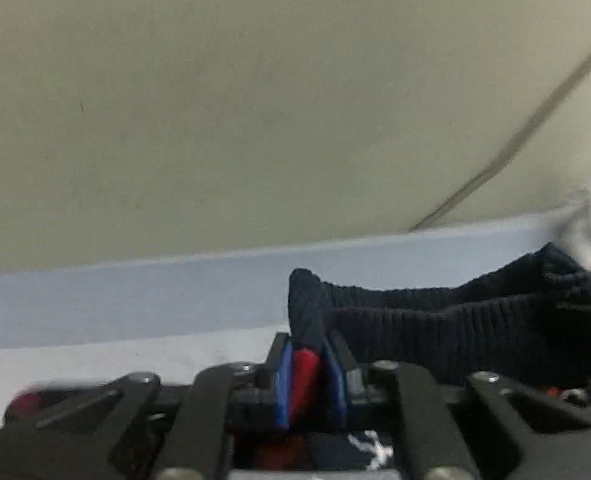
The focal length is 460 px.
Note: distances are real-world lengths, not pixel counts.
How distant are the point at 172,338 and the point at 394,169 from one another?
0.652ft

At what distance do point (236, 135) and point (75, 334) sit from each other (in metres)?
0.154

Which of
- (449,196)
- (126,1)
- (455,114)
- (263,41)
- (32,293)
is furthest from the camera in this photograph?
(449,196)

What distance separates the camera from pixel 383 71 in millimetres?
271

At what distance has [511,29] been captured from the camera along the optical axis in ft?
0.897

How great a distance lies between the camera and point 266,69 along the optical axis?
0.246 metres

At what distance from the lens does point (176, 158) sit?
26.8cm

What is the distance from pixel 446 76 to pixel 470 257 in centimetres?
15.2

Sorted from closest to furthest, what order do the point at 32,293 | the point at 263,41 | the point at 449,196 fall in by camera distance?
the point at 263,41, the point at 32,293, the point at 449,196

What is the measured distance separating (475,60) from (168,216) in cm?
23.5

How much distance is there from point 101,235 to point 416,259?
0.232m

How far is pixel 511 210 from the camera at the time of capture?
427 mm

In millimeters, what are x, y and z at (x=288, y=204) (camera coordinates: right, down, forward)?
(-5, -25, 325)

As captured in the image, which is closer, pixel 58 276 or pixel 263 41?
pixel 263 41

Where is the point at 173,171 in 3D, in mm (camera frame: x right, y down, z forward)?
(-75, -42, 274)

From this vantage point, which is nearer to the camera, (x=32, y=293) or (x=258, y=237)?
(x=32, y=293)

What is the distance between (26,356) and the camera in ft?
0.751

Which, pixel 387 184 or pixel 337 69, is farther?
pixel 387 184

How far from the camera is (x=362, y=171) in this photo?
1.075ft

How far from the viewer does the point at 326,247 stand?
0.346 m

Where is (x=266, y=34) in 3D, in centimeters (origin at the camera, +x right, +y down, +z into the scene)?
(-1.6, -11.1, 23.1)

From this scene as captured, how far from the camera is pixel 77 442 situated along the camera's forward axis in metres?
0.064

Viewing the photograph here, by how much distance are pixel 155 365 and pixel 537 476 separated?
22.4 cm
